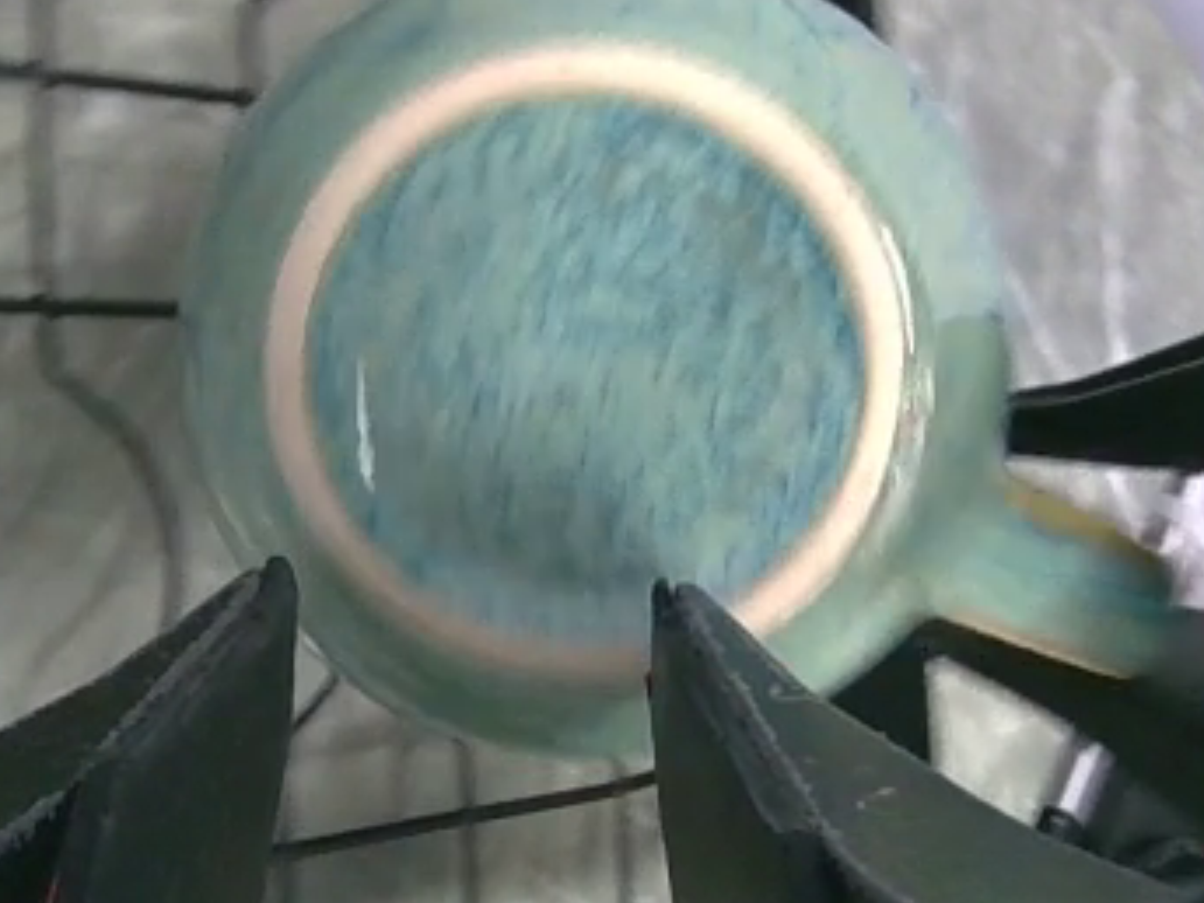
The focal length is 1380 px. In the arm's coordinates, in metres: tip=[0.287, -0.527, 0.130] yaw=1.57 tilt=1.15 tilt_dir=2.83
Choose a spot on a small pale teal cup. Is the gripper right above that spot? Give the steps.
Small pale teal cup: at (593, 288)
Spot straight below the gripper: (431, 611)
Error right in the picture ≈ 0.012 m
Error up in the picture ≈ 0.037 m
Picture right, in the arm's axes = (cos(yaw), sin(yaw)) = (cos(1.57), sin(1.57)) = (0.001, 1.000)
Picture up, in the arm's axes = (-sin(yaw), cos(yaw)) = (-1.000, 0.001)
Move = error right × picture right + error up × picture up = 0.012 × (0.001, 1.000) + 0.037 × (-1.000, 0.001) = (-0.037, 0.012) m
New position = tip + move = (0.287, -0.527) + (-0.037, 0.012) = (0.250, -0.515) m
Distance to move = √((-0.037)² + 0.012²) = 0.039 m
Lined up (within 0.02 m)? 0.039 ≥ 0.02, so no
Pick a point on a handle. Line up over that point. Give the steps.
Handle: at (1037, 575)
Spot straight below the gripper: (431, 611)
Error right in the picture ≈ 0.082 m
Error up in the picture ≈ 0.007 m
Picture right, in the arm's axes = (cos(yaw), sin(yaw)) = (cos(1.57), sin(1.57)) = (0.001, 1.000)
Picture up, in the arm's axes = (-sin(yaw), cos(yaw)) = (-1.000, 0.001)
Move = error right × picture right + error up × picture up = 0.082 × (0.001, 1.000) + 0.007 × (-1.000, 0.001) = (-0.007, 0.082) m
New position = tip + move = (0.287, -0.527) + (-0.007, 0.082) = (0.280, -0.445) m
Distance to move = √((-0.007)² + 0.082²) = 0.082 m
Lined up before the move (within 0.02 m)? 0.082 ≥ 0.02, so no
